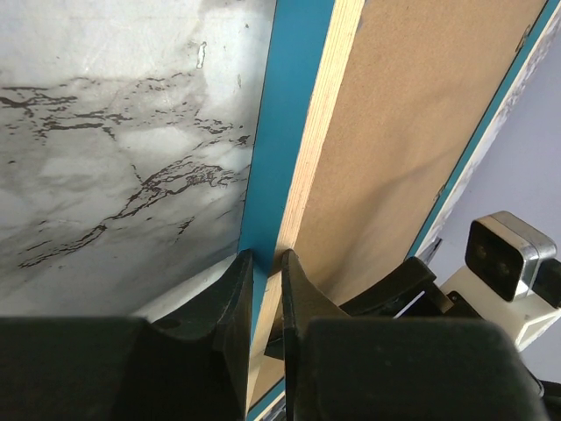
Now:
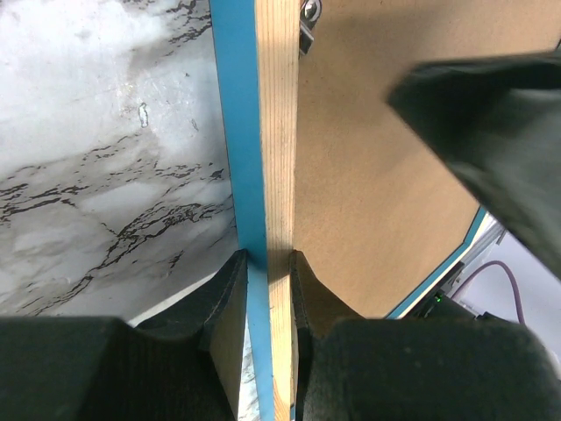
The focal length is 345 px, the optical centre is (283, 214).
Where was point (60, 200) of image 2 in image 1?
[102, 127]
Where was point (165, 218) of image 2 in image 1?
[188, 175]
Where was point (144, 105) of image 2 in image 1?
[204, 45]
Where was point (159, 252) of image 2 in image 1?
[173, 212]
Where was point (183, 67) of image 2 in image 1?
[246, 17]
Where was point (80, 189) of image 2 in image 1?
[123, 120]
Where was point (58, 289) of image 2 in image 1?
[68, 235]
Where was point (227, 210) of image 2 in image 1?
[241, 181]
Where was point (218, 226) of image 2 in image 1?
[230, 197]
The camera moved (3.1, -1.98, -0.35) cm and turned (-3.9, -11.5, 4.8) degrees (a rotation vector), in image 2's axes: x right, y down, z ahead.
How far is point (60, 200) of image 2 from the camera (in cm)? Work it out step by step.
Same point in image 1: (102, 127)
Lens distortion: small
With the camera's turn undone = (102, 127) rotated by (3.9, 11.5, -4.8) degrees = (174, 121)
Disparity in x = 174 - 60 = 114 px
Pixels from centre = 174 - 283 = -109 px
Depth = (focal length × move right - pixels from centre × move ahead) / disparity = (345 × 3.1 - (-109) × (-0.35)) / 114 = (1069.5 - 38.15) / 114 = 1031.35 / 114 = 9.0 cm
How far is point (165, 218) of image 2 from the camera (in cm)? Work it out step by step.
Same point in image 1: (188, 175)
Lens distortion: small
With the camera's turn undone = (188, 175) rotated by (3.9, 11.5, -4.8) degrees = (255, 158)
Disparity in x = 255 - 165 = 90 px
Pixels from centre = 255 - 283 = -28 px
Depth = (focal length × move right - pixels from centre × move ahead) / disparity = (345 × 3.1 - (-28) × (-0.35)) / 90 = (1069.5 - 9.8) / 90 = 1059.7 / 90 = 11.8 cm
